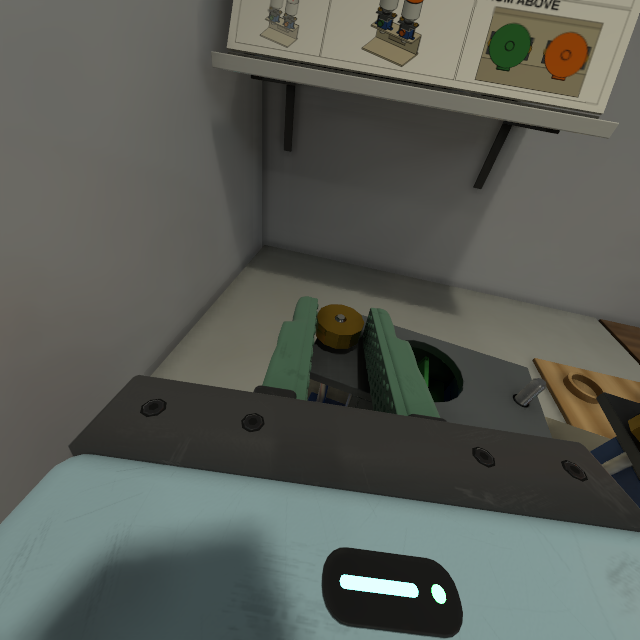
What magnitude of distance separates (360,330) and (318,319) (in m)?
0.023

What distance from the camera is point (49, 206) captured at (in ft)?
0.682

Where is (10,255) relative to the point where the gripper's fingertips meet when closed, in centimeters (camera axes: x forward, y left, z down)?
(3.9, 22.8, -4.4)

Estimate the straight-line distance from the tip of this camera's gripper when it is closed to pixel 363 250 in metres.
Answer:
0.538

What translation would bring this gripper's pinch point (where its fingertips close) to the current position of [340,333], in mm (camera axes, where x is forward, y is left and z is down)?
(-14, 1, 8)

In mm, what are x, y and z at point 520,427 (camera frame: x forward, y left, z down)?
(128, -93, 50)

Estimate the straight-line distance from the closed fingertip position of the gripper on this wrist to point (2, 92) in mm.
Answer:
249

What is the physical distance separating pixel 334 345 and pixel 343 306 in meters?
0.026

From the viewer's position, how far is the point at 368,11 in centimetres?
29.8

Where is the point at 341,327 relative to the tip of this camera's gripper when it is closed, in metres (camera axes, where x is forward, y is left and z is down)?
(-0.010, 0.000, 0.005)

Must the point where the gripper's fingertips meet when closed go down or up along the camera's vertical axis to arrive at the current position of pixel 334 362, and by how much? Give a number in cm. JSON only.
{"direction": "down", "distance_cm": 2.3}

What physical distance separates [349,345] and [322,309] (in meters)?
0.025

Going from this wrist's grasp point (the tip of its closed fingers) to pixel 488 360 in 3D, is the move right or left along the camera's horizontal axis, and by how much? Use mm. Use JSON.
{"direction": "right", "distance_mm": 87}

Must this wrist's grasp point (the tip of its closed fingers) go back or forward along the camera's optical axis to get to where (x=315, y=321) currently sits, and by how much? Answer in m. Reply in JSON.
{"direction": "back", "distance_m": 0.024}

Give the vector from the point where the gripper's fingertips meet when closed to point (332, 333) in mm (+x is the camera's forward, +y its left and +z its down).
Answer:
(-14, 5, 8)

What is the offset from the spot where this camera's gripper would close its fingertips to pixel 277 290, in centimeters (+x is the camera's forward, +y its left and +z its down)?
(39.1, 9.6, -5.8)

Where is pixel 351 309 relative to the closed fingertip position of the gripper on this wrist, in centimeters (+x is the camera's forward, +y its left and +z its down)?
(0.3, -0.6, -0.5)

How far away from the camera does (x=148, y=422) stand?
0.177 feet

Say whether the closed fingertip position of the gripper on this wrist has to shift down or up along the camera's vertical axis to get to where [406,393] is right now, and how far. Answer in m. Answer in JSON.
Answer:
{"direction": "down", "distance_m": 0.025}

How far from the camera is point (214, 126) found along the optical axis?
38.7cm
